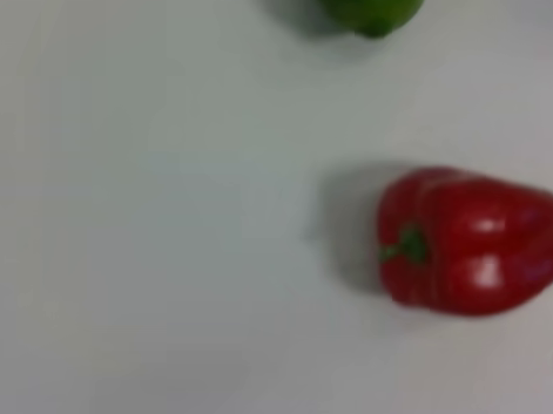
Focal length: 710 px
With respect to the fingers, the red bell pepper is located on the right.
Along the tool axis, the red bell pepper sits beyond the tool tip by 16.9 centimetres.
